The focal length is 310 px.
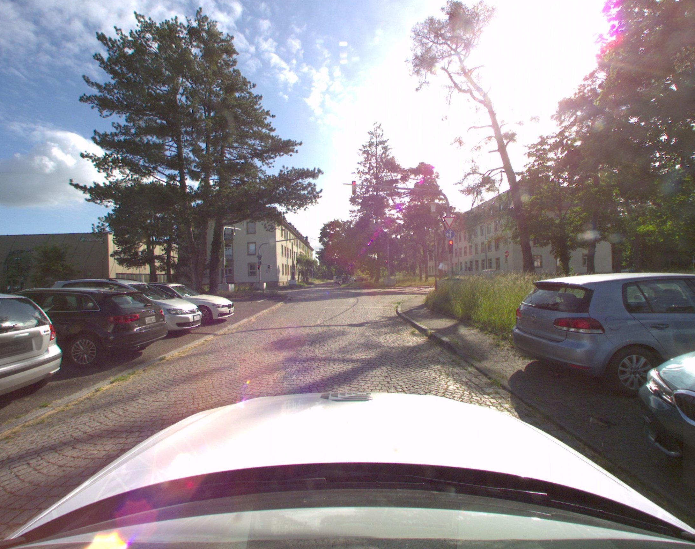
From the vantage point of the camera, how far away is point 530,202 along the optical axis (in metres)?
29.7

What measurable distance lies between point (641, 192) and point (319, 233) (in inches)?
1894

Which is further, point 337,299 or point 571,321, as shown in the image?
point 337,299

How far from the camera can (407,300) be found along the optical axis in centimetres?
1786

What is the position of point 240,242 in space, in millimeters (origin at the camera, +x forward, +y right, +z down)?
(51703, -18076, -5336)

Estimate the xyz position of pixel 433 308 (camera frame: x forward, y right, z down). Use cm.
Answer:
(1257, 345, 136)

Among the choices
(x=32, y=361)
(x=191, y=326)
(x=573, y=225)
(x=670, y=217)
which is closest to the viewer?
(x=32, y=361)

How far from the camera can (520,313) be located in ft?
16.4

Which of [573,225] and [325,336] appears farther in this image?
[573,225]

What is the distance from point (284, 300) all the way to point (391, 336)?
14.8 metres

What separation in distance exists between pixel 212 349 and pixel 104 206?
16122 mm

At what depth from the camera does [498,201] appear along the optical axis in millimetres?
21254

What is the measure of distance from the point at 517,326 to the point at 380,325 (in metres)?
5.05

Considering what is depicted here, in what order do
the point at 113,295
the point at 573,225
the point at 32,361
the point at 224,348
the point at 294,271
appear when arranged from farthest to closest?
1. the point at 294,271
2. the point at 573,225
3. the point at 224,348
4. the point at 113,295
5. the point at 32,361

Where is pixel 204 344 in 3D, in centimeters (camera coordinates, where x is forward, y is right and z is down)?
(793, -373, 179)

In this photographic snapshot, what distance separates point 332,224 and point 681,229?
49882 millimetres

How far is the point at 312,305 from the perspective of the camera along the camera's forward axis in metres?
17.0

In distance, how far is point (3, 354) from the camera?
360 centimetres

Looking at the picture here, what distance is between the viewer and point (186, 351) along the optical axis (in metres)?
7.23

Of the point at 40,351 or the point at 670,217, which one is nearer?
the point at 40,351

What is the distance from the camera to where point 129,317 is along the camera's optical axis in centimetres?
584

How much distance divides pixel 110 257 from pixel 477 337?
53610 mm

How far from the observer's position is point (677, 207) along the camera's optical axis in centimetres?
1734
